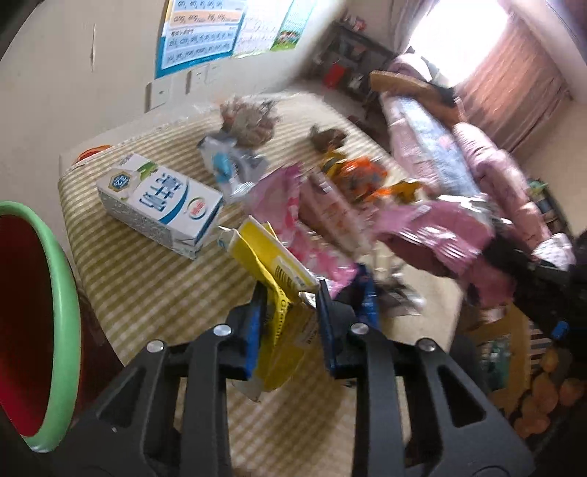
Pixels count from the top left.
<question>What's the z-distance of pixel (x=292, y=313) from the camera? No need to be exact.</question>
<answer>It's about 0.12 metres away.</answer>
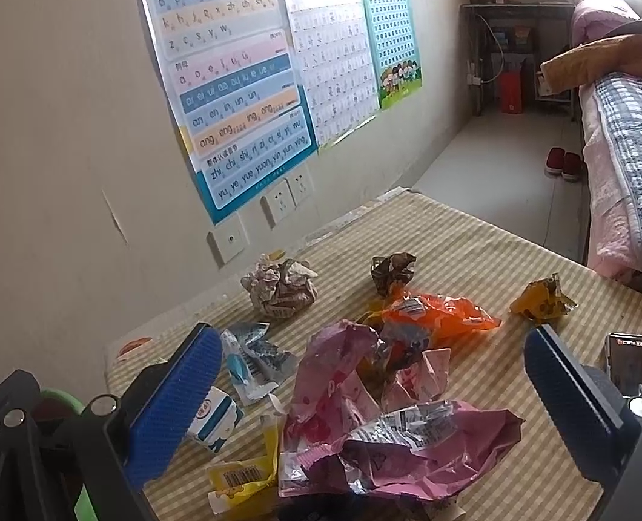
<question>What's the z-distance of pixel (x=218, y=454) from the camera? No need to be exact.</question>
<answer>It's about 0.30 metres away.</answer>
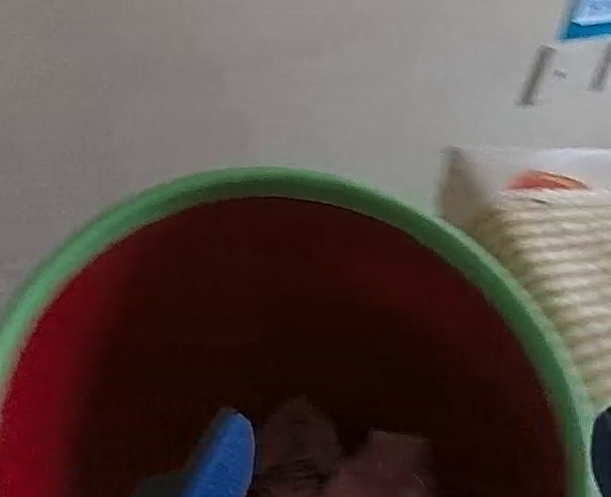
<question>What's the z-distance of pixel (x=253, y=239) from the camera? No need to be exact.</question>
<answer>It's about 0.28 metres away.</answer>
